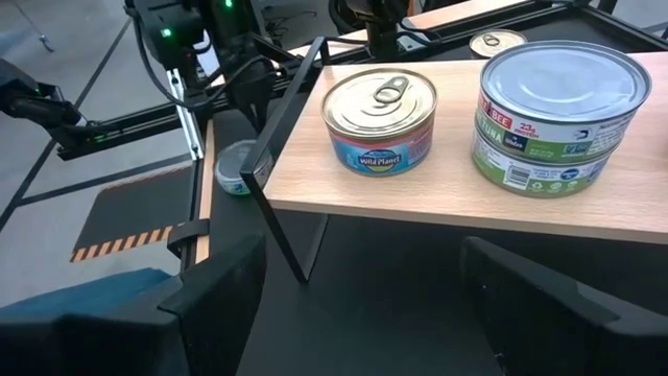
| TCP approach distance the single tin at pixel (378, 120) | 14.5 centimeters |
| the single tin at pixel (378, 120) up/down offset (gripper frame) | 1.7 centimeters up |
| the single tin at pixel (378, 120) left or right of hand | Right |
